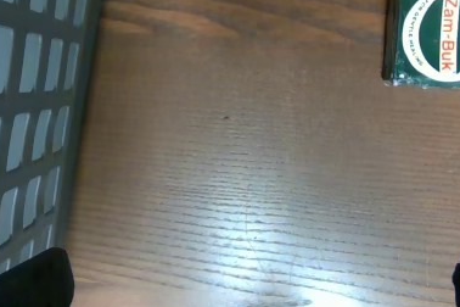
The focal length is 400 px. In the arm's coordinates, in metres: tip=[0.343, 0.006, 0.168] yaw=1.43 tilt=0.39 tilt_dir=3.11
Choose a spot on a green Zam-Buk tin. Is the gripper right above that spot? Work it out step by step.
Green Zam-Buk tin: pixel (444, 21)
Where the gripper would land: (270, 163)
Error right in the image ≈ 0.102 m
Error up in the image ≈ 0.091 m
Image right, in the arm's axes = (cos(yaw), sin(yaw)) = (cos(1.43), sin(1.43)) = (0.140, 0.990)
Image up, in the arm's axes = (-sin(yaw), cos(yaw)) = (-0.990, 0.140)
Move = error right × image right + error up × image up = 0.102 × (0.140, 0.990) + 0.091 × (-0.990, 0.140) = (-0.076, 0.114) m
Goal = tip + move = (0.343, 0.006) + (-0.076, 0.114) = (0.267, 0.120) m
Distance to move = √((-0.076)² + 0.114²) = 0.137 m
Lined up (within 0.02 m)? 0.137 ≥ 0.02, so no
